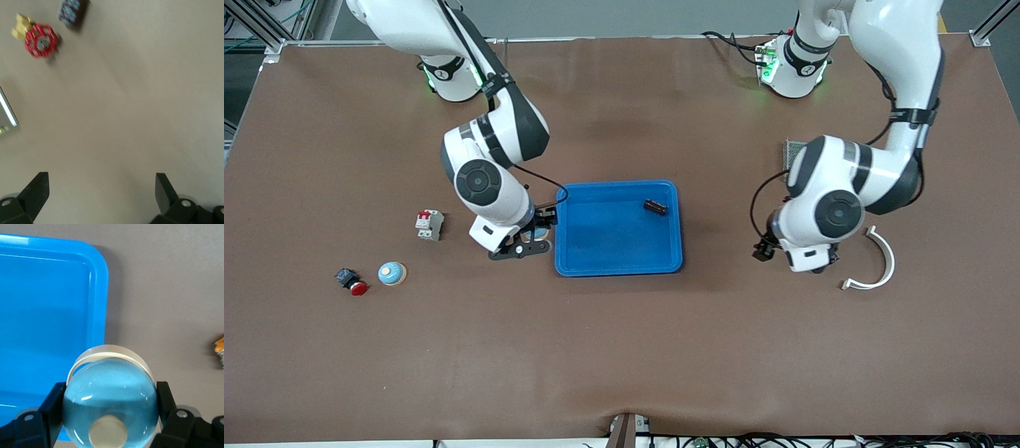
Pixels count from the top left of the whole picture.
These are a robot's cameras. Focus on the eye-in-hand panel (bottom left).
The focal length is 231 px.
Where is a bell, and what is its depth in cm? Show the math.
Position in the image: (109, 401)
Opposite edges: (63, 397), (156, 397)
Span in the image = 156 − 63 = 93 px
Real span ≈ 5.3 cm
Depth = focal length × real span / span in the image = 231 × 5.3 / 93 = 13.2 cm
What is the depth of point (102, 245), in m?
0.270
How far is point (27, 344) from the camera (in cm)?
30.2
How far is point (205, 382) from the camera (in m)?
0.315
